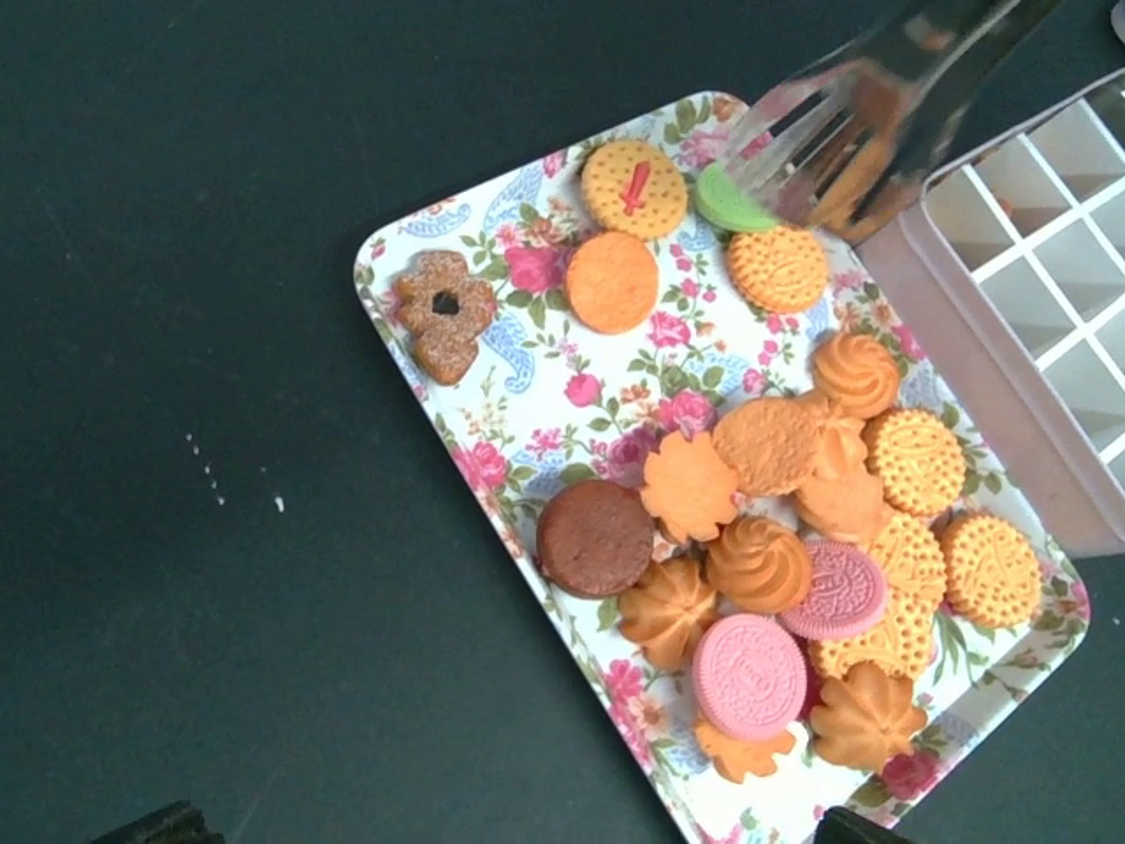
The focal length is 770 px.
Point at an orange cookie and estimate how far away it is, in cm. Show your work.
Position in the image: (610, 268)
Endpoints: (611, 232), (611, 333)
Size in pixels = 333 - 232 = 101 px
True size: about 4.3 cm
Distance from the camera = focal length * true size / size in pixels = 770 * 4.3 / 101 = 32.8 cm
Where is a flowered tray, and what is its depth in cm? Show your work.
Position in the image: (552, 417)
Endpoints: (545, 158), (931, 790)
Size in pixels = sqrt((931 - 545)^2 + (790 - 158)^2) = 741 px
True size: about 29.7 cm
Distance from the camera = focal length * true size / size in pixels = 770 * 29.7 / 741 = 30.9 cm
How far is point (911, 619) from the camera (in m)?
0.302
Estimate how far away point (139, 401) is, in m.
0.279
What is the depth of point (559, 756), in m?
0.278
